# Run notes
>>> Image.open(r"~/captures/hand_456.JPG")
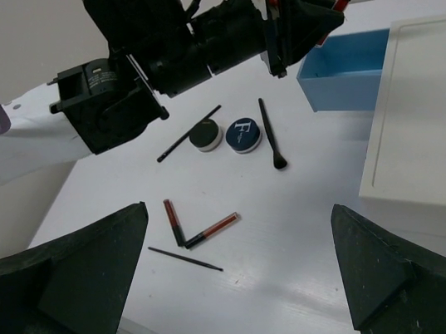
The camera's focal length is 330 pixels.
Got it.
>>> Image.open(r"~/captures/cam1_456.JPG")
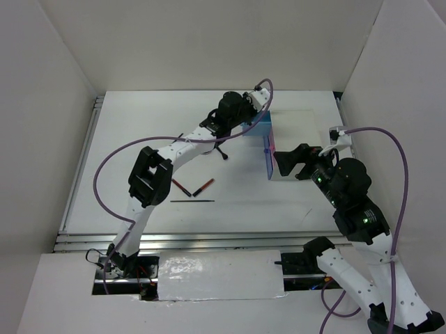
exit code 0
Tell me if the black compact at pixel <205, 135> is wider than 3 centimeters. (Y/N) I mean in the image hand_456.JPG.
Y
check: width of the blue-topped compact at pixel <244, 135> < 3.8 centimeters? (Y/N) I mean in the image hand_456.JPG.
N
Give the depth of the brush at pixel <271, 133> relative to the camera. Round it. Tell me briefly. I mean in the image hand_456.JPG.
Estimated at 58 centimeters.
